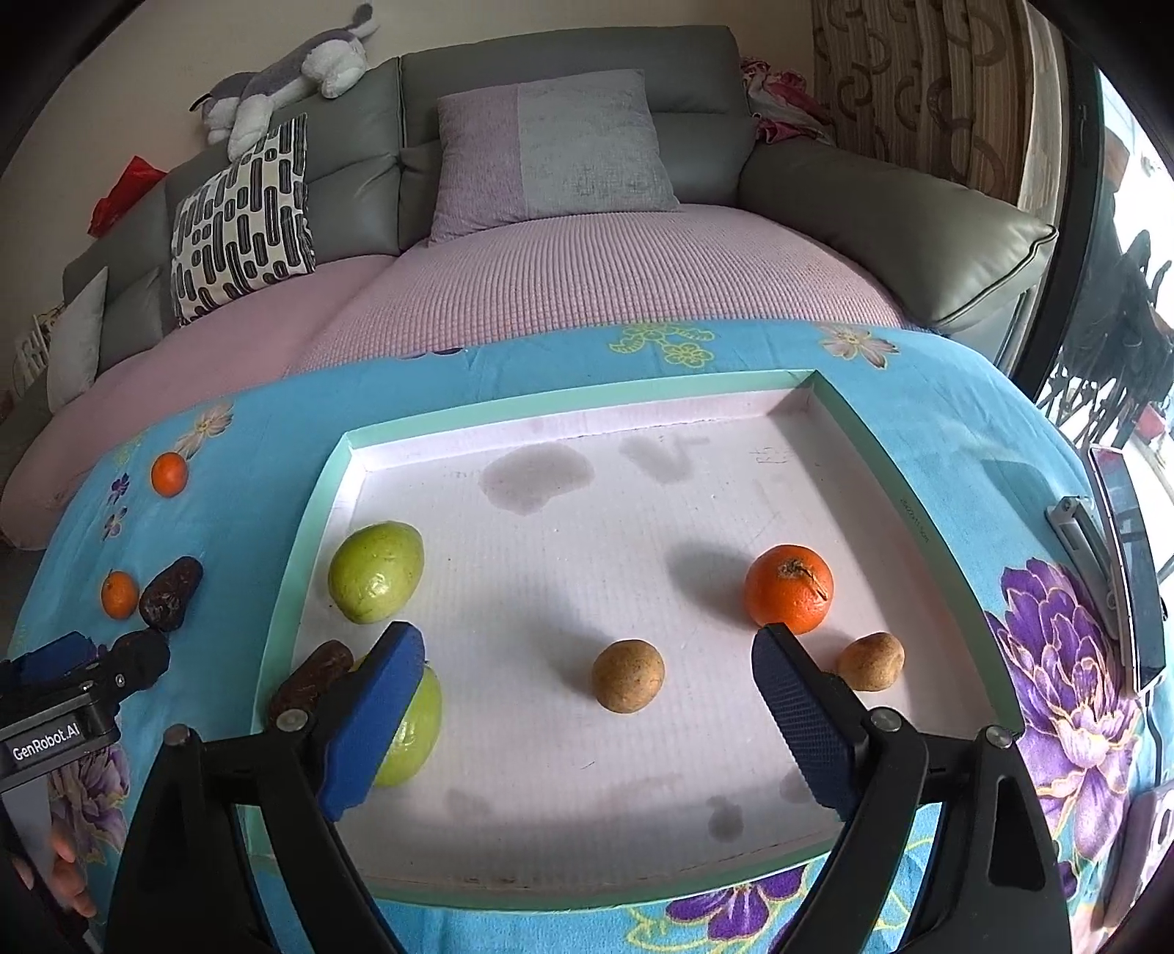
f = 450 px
Input: ok so the small round tan fruit at 629,671 and the flowered blue cloth at 968,442, which one is further away from the camera in this shot
Output: flowered blue cloth
Input: Grasp planning: width of the small round tan fruit at 629,671? (Unit: centimetres) Digits only.
Output: 2.4
Input: How far is the small round tan fruit at 629,671 to the small orange at 789,588? (Unit: centimetres) Digits only.
Output: 6.3
Input: Guess how far the small orange at 789,588 is from the lens. (Unit: centimetres) Digits only.
Output: 14.5
